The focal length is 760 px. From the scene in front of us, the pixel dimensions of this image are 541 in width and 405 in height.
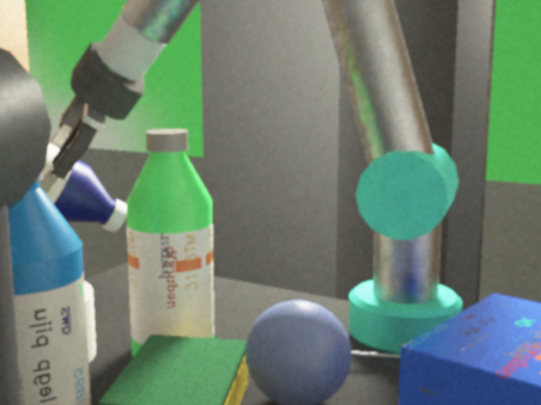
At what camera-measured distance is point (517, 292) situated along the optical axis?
9.241 feet

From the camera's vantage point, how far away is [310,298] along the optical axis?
2.270ft

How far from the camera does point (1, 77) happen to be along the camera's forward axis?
0.309 meters

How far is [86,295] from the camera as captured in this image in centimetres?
54.7

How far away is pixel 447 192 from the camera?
21.26 inches

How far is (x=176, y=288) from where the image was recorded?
0.529 metres

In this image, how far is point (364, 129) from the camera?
56.5 centimetres

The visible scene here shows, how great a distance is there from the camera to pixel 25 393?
39.9 centimetres

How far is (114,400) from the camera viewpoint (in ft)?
1.385

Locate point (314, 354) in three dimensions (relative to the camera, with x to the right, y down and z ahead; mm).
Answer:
(26, 90, 456)
